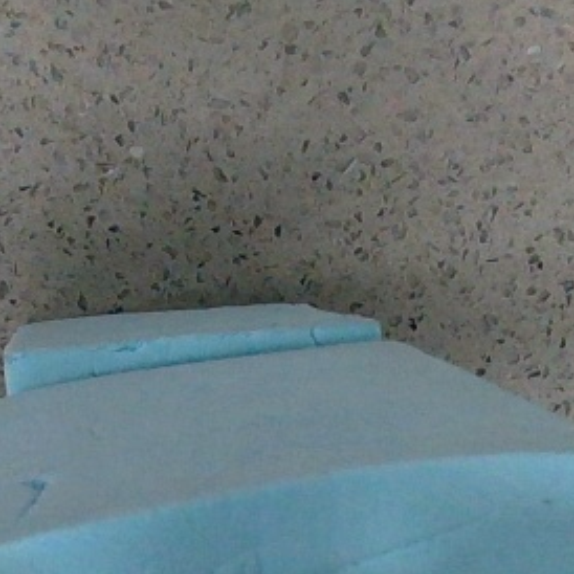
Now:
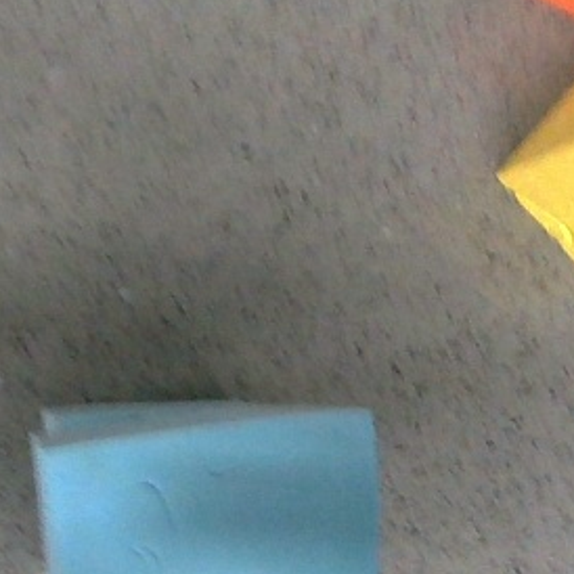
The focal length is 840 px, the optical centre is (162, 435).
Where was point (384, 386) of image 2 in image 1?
[518, 286]
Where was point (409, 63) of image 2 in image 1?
out of view
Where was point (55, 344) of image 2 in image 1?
[39, 231]
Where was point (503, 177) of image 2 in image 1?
out of view
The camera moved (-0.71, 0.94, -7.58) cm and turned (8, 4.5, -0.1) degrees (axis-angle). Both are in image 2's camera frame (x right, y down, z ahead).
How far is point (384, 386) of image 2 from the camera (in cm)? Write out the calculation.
In image 1: (518, 286)
Lens distortion: small
Corrected for the turn = (518, 286) rotated by (-8, -4.5, 0.1) degrees = (438, 408)
Disparity in x = 438 - 384 = 54 px
Pixels from centre = 438 - 162 = 276 px
Depth = (focal length · move right - pixels from centre · move ahead) / disparity = (840 · (-0.71) - 276 · (-7.58)) / 54 = (-596.4 - (-2092.08)) / 54 = 1495.68 / 54 = 27.7 cm
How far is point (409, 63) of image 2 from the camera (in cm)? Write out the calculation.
In image 1: out of view, so can't triangulate
Depth by eye ≈ 26.9 cm
